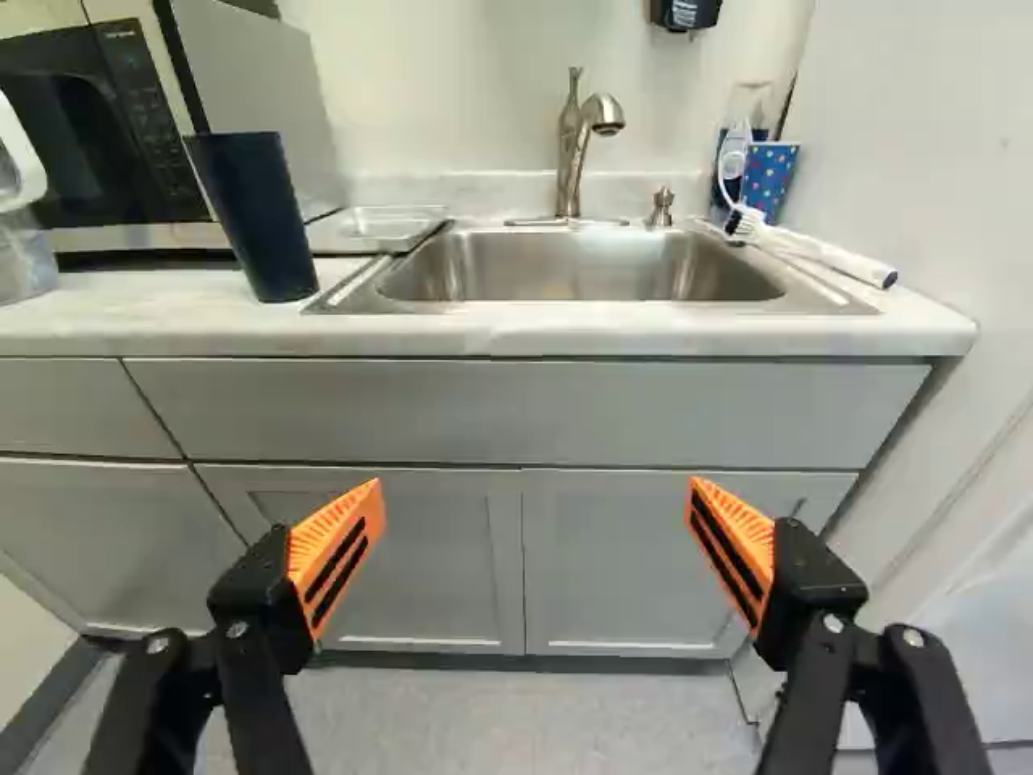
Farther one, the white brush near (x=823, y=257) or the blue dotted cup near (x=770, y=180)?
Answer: the blue dotted cup
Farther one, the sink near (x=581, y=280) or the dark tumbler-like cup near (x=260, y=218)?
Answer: the sink
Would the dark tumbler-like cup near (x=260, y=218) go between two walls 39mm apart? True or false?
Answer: false
